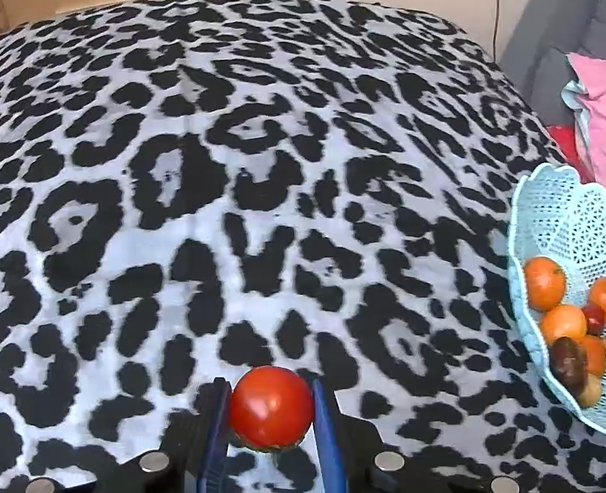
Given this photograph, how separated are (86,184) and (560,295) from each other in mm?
349

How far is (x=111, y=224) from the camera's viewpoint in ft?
0.747

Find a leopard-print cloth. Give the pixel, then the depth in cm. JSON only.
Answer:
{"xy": [175, 179], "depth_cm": 24.8}

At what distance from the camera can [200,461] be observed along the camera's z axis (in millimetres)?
69

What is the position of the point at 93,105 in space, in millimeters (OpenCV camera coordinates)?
(-168, -121, 269)

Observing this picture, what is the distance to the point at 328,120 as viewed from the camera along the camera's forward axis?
11.81 inches

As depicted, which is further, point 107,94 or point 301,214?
point 107,94

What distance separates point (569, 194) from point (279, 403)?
1.049ft

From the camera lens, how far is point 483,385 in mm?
223

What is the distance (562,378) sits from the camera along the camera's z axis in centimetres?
18.7

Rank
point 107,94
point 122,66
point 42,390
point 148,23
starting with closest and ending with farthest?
1. point 42,390
2. point 107,94
3. point 122,66
4. point 148,23

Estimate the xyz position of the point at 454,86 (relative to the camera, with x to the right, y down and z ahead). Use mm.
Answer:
(168, -179, 377)

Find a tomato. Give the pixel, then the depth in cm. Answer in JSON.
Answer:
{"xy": [271, 407], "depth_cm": 10.2}

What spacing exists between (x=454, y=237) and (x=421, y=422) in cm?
13.7

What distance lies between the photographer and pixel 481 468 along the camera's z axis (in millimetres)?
195

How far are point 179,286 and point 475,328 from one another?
19.5 centimetres

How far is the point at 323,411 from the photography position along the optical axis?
9.5cm

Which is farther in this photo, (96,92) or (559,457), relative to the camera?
(96,92)

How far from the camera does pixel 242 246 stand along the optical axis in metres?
0.237
